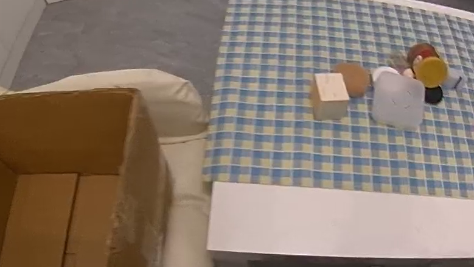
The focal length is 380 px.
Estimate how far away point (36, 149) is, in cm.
49.8
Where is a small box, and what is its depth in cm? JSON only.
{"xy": [327, 91], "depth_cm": 51.9}
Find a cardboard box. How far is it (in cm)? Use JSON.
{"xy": [43, 192], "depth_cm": 56.1}
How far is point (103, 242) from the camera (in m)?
0.53
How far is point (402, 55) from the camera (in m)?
0.58
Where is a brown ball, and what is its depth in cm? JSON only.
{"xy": [355, 74], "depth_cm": 57.4}
